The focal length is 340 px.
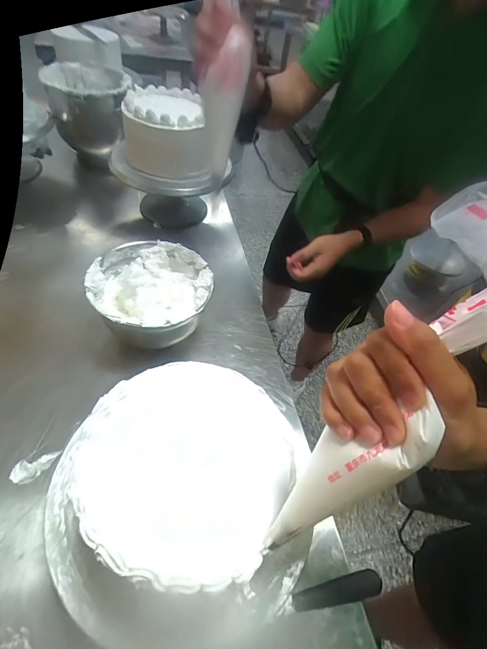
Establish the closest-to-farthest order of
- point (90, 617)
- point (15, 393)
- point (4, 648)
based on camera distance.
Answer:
point (90, 617) < point (4, 648) < point (15, 393)

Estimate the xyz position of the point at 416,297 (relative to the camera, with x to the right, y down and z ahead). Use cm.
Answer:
(86.7, -13.4, 169.0)

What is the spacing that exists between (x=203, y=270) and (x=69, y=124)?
24.06 inches

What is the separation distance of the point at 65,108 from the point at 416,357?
3.267 ft

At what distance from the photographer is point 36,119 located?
2.613ft

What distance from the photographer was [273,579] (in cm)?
34.2

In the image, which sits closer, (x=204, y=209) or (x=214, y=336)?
(x=214, y=336)

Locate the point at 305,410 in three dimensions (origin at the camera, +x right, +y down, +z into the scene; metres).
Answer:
(0.263, 0.366, 1.436)

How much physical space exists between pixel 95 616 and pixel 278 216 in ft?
6.798

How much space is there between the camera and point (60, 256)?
734 millimetres

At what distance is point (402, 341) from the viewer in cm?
19.3

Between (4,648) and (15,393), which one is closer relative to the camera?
(4,648)

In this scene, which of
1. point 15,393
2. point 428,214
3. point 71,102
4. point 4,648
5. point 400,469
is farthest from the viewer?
point 71,102

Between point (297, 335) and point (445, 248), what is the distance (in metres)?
0.838

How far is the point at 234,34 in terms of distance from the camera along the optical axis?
1.368 feet

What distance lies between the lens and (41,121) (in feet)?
2.632

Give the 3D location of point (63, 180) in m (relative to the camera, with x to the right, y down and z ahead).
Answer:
(-0.492, -0.394, 0.921)

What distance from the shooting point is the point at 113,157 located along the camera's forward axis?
73.3cm

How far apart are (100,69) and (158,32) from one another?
3.378ft

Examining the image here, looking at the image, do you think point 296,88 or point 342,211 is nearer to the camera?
point 296,88

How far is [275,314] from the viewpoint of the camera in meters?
1.496

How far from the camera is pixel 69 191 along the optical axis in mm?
925

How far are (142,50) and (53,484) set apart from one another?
177.0 centimetres
